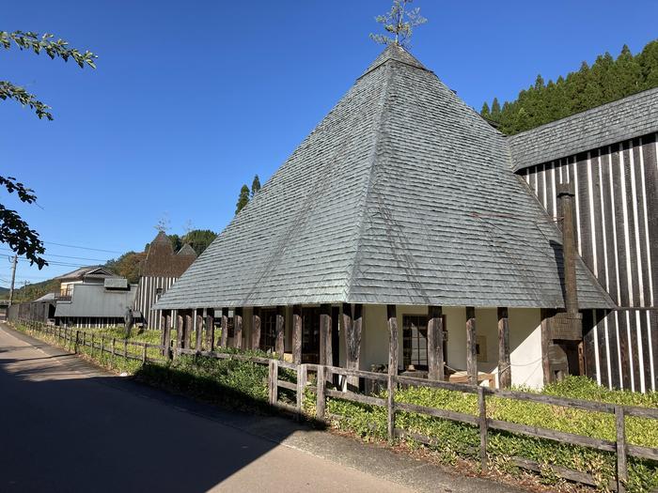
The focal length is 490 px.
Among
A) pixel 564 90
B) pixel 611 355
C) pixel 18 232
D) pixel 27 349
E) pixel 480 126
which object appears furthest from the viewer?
pixel 564 90

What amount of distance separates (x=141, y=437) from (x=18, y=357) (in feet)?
60.6

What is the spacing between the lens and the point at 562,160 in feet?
46.8

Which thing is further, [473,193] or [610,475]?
[473,193]

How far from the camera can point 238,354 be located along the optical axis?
11258 millimetres

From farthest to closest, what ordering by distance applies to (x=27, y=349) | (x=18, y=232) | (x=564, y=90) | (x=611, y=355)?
(x=564, y=90)
(x=27, y=349)
(x=611, y=355)
(x=18, y=232)

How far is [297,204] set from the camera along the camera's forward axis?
14.7 m

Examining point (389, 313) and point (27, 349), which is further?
point (27, 349)

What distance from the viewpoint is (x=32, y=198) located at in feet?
15.8

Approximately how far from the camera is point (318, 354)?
14070 mm

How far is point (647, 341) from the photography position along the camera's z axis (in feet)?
37.8

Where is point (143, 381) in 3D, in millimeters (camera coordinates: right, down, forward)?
(-5660, 4127, 14836)

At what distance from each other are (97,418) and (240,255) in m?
6.54

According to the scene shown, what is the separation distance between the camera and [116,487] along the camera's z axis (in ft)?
18.9

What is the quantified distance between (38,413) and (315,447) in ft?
21.6

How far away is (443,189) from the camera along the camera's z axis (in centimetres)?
1298

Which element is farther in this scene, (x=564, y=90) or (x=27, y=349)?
(x=564, y=90)

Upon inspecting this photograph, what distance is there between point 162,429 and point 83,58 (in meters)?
6.46

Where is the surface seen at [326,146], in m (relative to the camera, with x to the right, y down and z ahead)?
(-0.08, -3.34, 16.14)

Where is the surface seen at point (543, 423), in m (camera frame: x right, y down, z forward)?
(3.25, 2.69, 7.37)

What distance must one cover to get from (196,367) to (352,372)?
5.66m

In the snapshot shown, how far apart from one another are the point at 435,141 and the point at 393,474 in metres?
10.6

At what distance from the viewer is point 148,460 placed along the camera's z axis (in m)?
6.82
